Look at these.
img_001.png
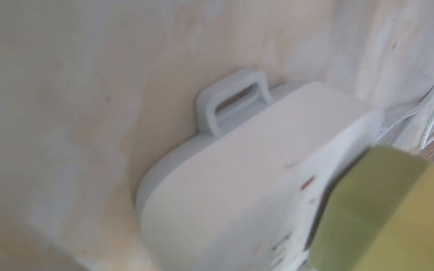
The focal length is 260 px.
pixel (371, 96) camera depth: 15.7 cm
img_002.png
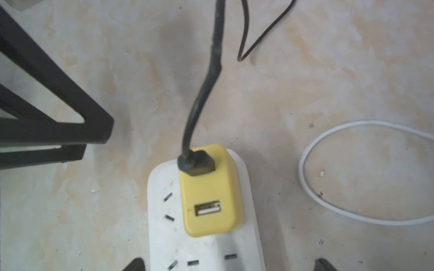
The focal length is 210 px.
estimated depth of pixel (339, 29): 17.6 cm
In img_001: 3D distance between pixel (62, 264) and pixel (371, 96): 16.3 cm
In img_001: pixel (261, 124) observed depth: 7.4 cm
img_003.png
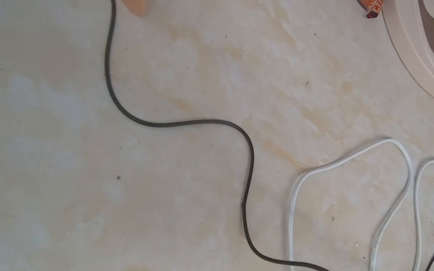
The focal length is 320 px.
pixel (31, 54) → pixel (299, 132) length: 20.9 cm
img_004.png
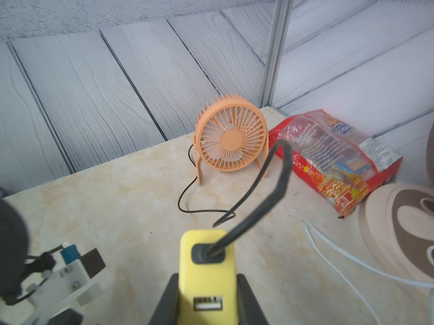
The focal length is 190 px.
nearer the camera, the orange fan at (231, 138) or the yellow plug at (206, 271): the yellow plug
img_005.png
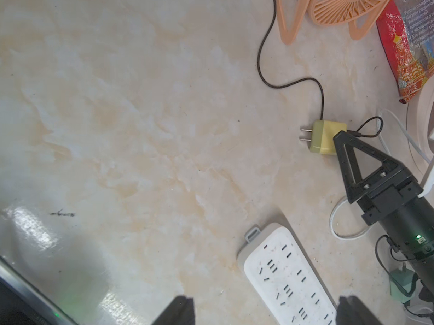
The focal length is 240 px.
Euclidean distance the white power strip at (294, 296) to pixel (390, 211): 15.9 cm
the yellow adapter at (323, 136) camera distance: 30.1 cm
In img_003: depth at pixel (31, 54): 24.6 cm
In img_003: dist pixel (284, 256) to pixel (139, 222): 12.0 cm
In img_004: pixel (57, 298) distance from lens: 14.5 cm
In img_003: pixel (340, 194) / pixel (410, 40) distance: 19.1 cm
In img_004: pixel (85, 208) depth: 31.4 cm
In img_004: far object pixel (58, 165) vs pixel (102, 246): pixel (58, 165)
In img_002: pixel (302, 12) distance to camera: 19.1 cm
